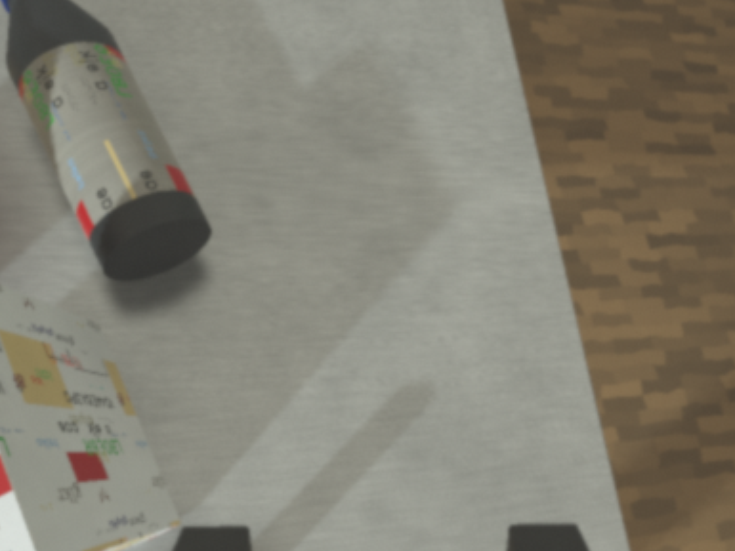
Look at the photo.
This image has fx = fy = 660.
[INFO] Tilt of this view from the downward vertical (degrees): 27°
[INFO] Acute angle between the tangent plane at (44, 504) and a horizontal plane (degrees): 71°
